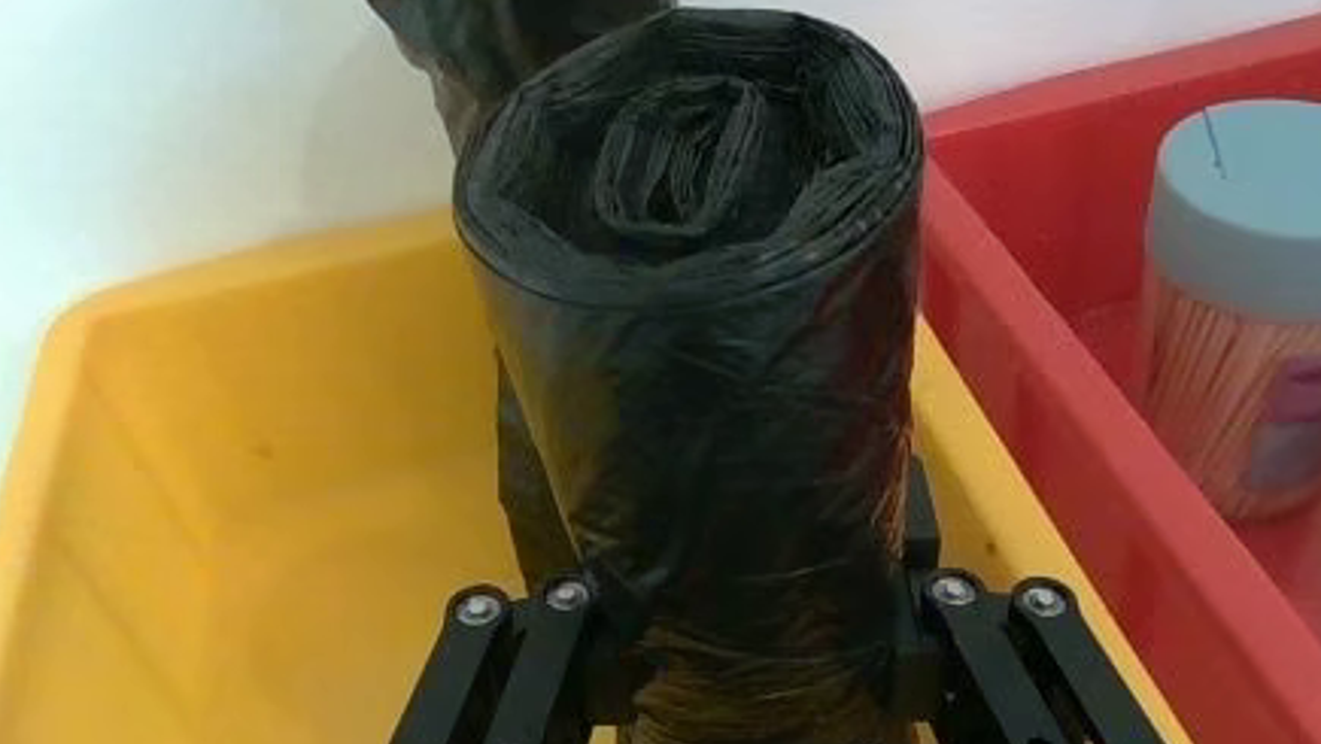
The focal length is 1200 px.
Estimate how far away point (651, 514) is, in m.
0.124
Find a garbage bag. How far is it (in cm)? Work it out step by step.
Position in the image: (687, 208)
Endpoints: (514, 381), (906, 381)
Size in pixels = 906 - 514 = 392 px
Physical size ~ 3.9 cm
Depth = focal length * physical size / size in pixels = 1200 * 3.9 / 392 = 11.9 cm
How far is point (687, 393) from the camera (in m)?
0.108
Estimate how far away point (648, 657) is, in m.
0.145
